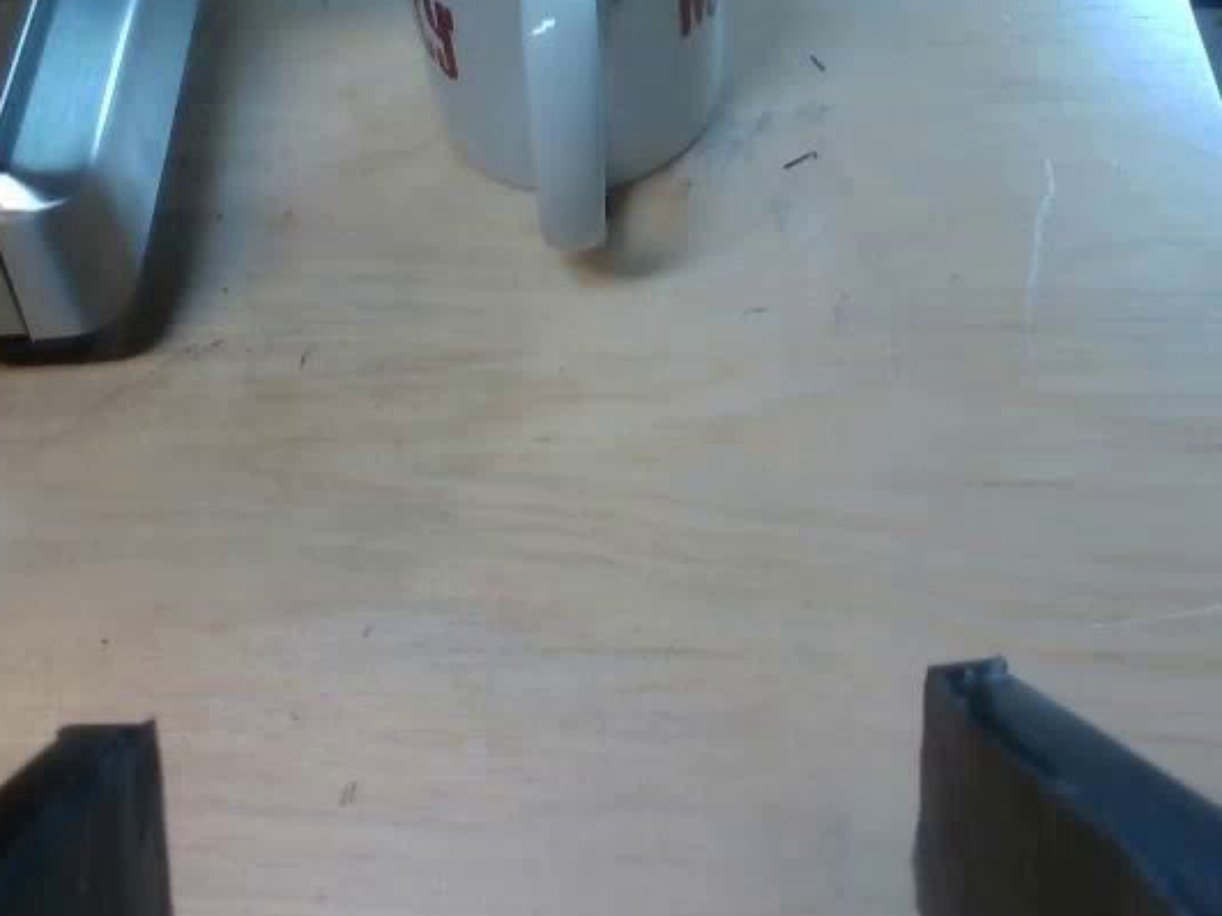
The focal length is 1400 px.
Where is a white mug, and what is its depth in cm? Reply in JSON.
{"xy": [576, 17], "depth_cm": 29.7}
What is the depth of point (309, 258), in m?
0.38
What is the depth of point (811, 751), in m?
0.28
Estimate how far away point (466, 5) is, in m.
0.33
